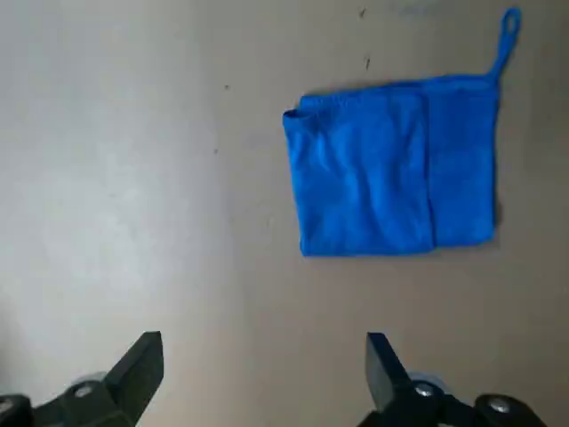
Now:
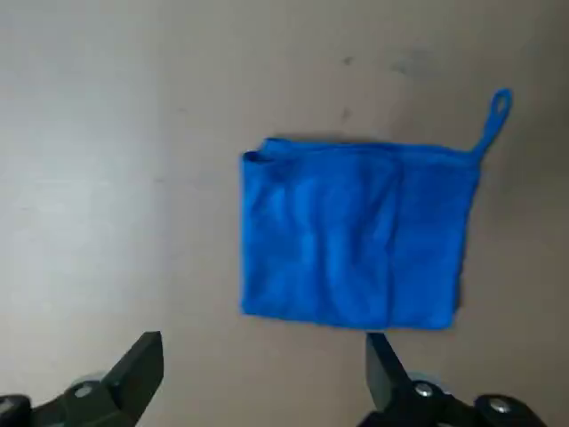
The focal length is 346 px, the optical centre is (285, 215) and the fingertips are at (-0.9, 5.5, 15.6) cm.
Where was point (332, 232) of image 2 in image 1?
[372, 170]
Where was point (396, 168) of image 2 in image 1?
[420, 102]
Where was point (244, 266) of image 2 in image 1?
[299, 213]
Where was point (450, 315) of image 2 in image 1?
[490, 228]
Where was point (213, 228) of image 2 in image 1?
[269, 183]
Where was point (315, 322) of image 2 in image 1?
[369, 254]
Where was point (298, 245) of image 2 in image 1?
[343, 187]
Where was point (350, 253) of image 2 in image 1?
[391, 187]
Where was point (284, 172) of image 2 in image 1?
[321, 122]
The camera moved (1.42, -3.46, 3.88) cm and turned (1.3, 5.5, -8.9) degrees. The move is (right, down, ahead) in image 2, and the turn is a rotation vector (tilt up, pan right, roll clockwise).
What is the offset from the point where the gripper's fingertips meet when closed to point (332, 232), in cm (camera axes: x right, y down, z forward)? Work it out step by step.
In image 1: (372, 170)
Lens distortion: small
Without the rotation = (372, 170) rotated by (-1.3, -5.5, 8.9) degrees = (343, 190)
Disparity in y = 190 - 232 = -42 px
Pixels from centre = 190 - 215 = -25 px
Depth = (focal length · move down - pixels from centre · move ahead) / disparity = (346 · (-3.46) - (-25) · 3.88) / (-42) = (-1197.16 - (-97)) / (-42) = -1100.16 / (-42) = 26.2 cm
Right of the camera = (x - centre x) · depth / focal length = (332 - 285) · 26.2 / 346 = 3.6 cm
Down from the camera = (y - centre y) · depth / focal length = (232 - 215) · 26.2 / 346 = 1.3 cm
From the fingertips = (right, down, depth) - fingertips = (3.6, 1.3, 26.2) - (-0.9, 5.5, 15.6) = (4.5, -4.2, 10.6) cm
Between the fingers? no
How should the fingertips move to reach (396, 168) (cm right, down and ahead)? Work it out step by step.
In image 1: (420, 102)
Lens distortion: small
Without the rotation = (420, 102) rotated by (-1.3, -5.5, 8.9) degrees = (397, 133)
Disparity in y = 133 - 168 = -35 px
Pixels from centre = 133 - 215 = -82 px
Depth = (focal length · move down - pixels from centre · move ahead) / disparity = (346 · (-3.46) - (-82) · 3.88) / (-35) = (-1197.16 - (-318.16)) / (-35) = -879 / (-35) = 25.1 cm
Right of the camera = (x - centre x) · depth / focal length = (396 - 285) · 25.1 / 346 = 8.1 cm
Down from the camera = (y - centre y) · depth / focal length = (168 - 215) · 25.1 / 346 = -3.4 cm
From the fingertips = (right, down, depth) - fingertips = (8.1, -3.4, 25.1) - (-0.9, 5.5, 15.6) = (9.0, -8.9, 9.5) cm
Between the fingers? no
